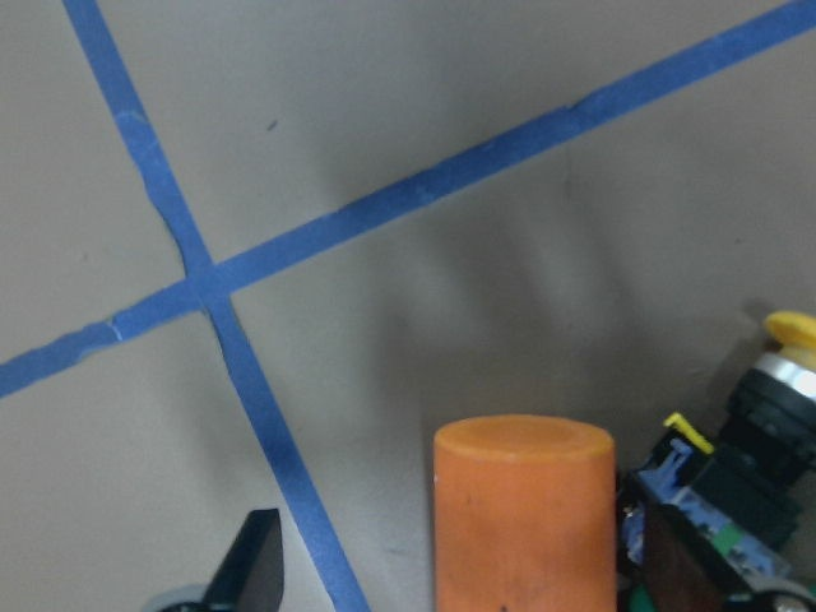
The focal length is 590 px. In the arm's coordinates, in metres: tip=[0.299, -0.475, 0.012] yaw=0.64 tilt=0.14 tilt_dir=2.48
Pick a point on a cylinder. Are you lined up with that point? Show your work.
Cylinder: at (523, 481)
Spot straight below the gripper: (457, 520)
Error right in the image: about 0.014 m
Error up in the image: about 0.017 m
Image right, in the arm's axes = (cos(yaw), sin(yaw)) = (cos(0.64), sin(0.64)) = (0.802, 0.597)
Image up, in the arm's axes = (-sin(yaw), cos(yaw)) = (-0.597, 0.802)
Move = error right * image right + error up * image up = 0.014 * (0.802, 0.597) + 0.017 * (-0.597, 0.802) = (0.001, 0.022) m
Target = tip + move = (0.299, -0.475) + (0.001, 0.022) = (0.300, -0.453) m
Length of the move = sqrt(0.001^2 + 0.022^2) = 0.022 m
Lined up (within 0.02 m)? 0.022 >= 0.02, so no
